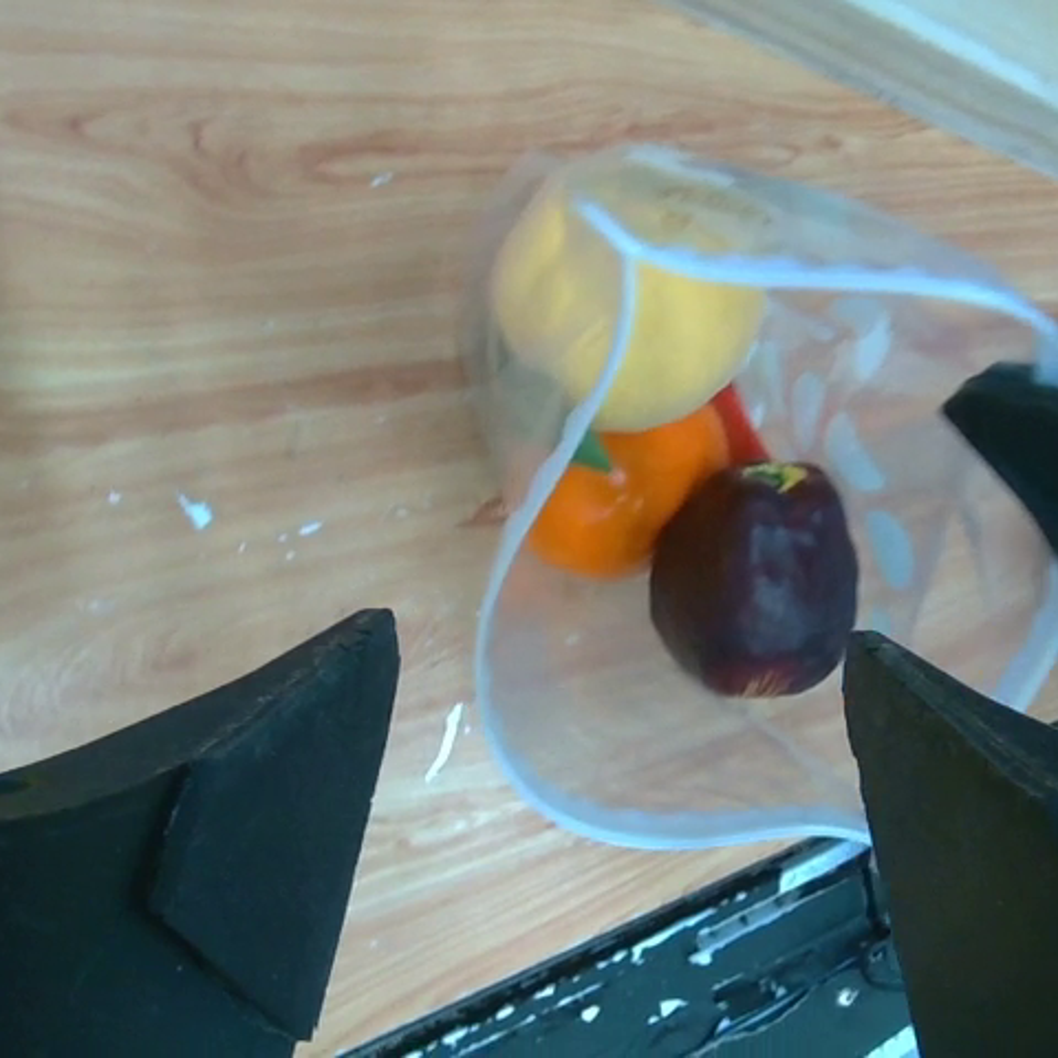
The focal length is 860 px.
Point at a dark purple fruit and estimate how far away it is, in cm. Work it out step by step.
Location: (759, 580)
Edge pixels: (753, 463), (753, 697)
Size in the image = 697 − 463 = 234 px
Real size ≈ 7.9 cm
Depth = focal length × real size / size in the image = 860 × 7.9 / 234 = 29.0 cm
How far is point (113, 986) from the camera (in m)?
0.071
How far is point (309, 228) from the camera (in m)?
0.353
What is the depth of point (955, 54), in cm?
45.3
